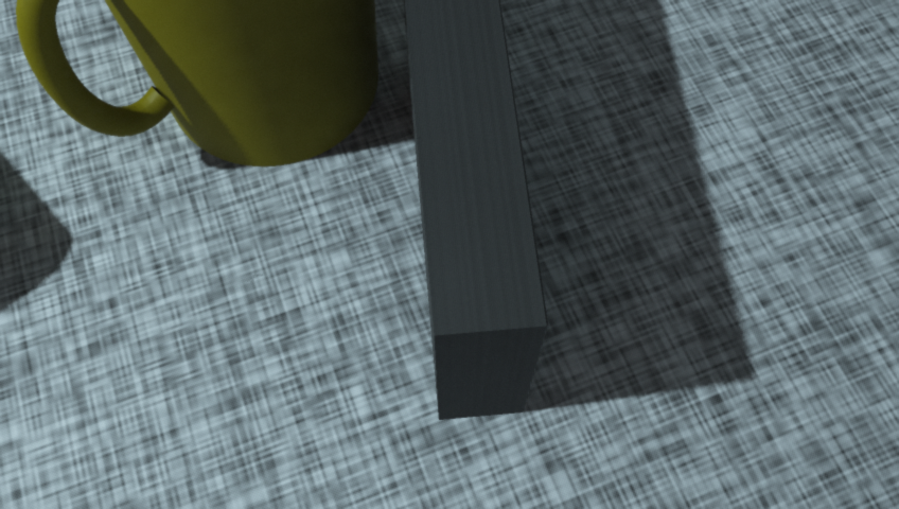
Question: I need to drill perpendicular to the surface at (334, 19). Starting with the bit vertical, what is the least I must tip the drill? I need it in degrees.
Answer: 88 degrees.

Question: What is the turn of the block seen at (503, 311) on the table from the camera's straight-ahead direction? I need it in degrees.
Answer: 5 degrees.

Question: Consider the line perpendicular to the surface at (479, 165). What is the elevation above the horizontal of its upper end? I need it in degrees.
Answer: 90 degrees.

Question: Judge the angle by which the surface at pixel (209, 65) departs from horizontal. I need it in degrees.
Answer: 88 degrees.

